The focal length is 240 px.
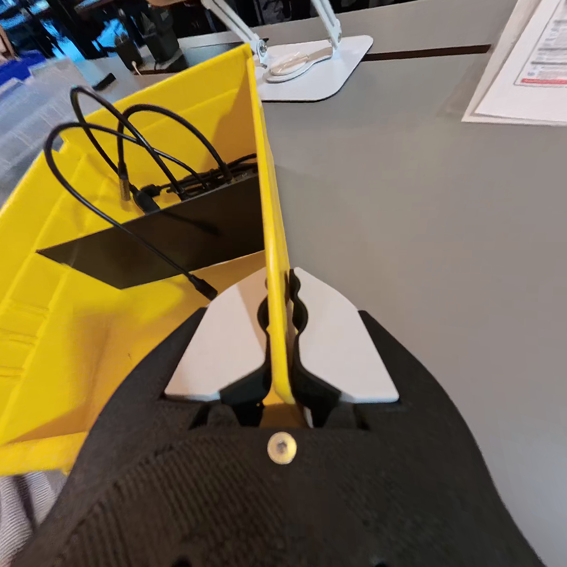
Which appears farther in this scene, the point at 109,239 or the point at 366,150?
the point at 366,150

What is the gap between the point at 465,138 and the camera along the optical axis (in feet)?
0.748

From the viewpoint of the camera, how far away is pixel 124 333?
22.4 cm

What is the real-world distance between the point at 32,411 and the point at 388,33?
61.0 cm

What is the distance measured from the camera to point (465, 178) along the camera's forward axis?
0.207 metres

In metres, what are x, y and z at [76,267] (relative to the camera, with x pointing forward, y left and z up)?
(0.213, 0.186, 0.014)

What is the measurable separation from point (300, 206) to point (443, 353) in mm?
176

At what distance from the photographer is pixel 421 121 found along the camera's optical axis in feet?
0.834

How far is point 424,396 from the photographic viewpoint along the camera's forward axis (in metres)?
0.065

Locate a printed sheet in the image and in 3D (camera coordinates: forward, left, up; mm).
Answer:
[527,61], at (252, -258, 235)

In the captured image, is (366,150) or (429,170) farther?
(366,150)

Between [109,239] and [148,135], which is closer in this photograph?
[109,239]

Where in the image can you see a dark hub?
[242, 178]

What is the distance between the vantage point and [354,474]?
47mm

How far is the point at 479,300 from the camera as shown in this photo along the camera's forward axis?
0.160 meters

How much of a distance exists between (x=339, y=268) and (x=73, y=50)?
5.196m

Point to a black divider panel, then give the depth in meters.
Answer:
(172,239), 0.195 meters

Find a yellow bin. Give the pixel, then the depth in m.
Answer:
[264, 184], 0.128 m

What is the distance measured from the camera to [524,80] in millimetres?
241

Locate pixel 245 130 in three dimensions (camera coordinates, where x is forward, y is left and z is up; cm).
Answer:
(26.0, 4.2, 16.7)

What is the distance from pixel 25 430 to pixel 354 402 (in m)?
0.230
